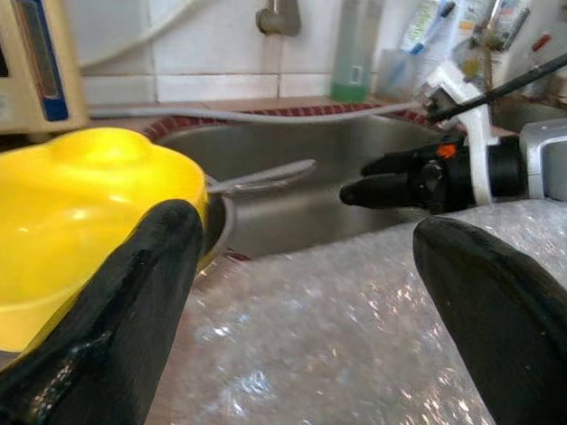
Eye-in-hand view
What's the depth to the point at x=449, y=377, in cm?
12.1 cm
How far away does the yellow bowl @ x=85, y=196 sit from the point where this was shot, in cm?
20.6 cm
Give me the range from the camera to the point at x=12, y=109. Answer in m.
0.286 m
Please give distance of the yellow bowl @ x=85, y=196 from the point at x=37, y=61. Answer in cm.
15.5 cm
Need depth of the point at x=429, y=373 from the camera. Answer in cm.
12.1 cm
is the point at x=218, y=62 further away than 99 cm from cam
no
